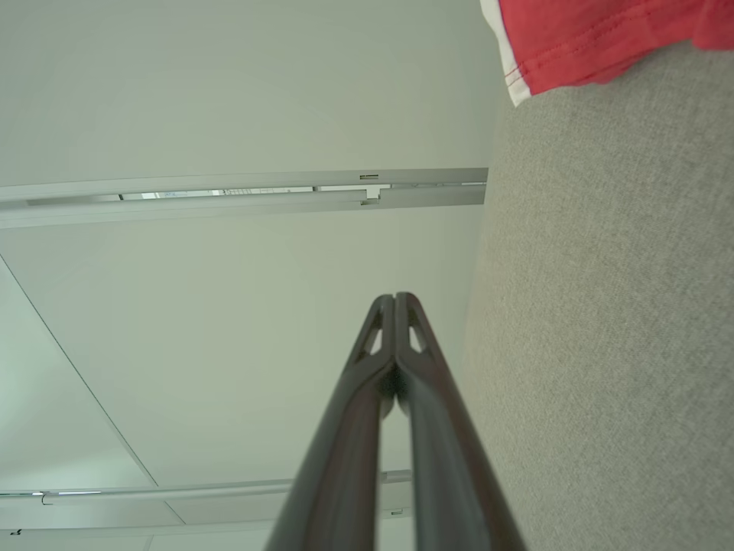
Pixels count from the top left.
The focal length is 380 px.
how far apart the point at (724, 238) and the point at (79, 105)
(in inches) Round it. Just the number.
33
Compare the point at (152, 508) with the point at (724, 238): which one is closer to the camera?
point at (724, 238)
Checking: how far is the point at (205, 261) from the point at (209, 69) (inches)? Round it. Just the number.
14
